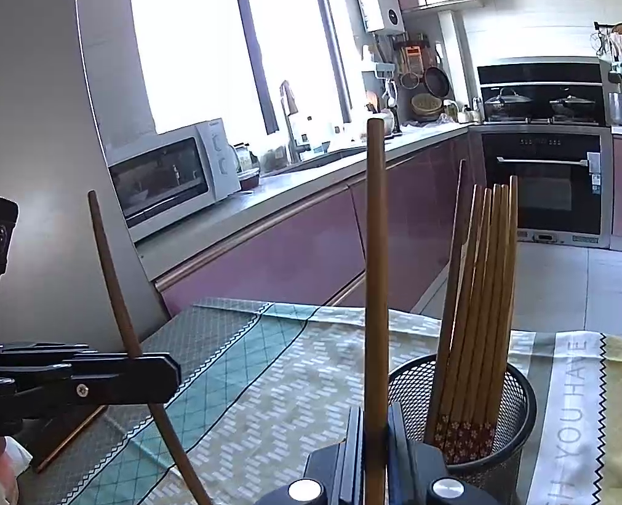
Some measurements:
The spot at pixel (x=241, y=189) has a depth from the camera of 123.0 cm.
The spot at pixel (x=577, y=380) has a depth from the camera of 24.9 cm.
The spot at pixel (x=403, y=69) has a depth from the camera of 247.8 cm.
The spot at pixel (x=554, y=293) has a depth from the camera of 156.7 cm.
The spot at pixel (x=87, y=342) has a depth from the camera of 51.6 cm.
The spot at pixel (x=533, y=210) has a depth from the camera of 206.1 cm.
